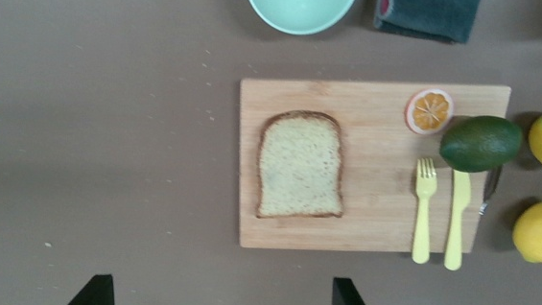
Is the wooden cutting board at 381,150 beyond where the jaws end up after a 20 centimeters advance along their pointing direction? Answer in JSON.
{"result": true}
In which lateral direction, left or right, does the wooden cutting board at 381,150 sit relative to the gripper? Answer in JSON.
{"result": "right"}
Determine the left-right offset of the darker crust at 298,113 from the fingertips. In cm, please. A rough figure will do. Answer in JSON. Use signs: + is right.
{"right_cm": 7}
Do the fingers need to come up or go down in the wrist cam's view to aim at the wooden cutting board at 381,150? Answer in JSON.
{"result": "up"}
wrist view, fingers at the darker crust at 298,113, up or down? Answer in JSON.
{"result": "up"}
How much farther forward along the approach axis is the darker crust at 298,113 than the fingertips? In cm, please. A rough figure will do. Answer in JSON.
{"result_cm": 30}
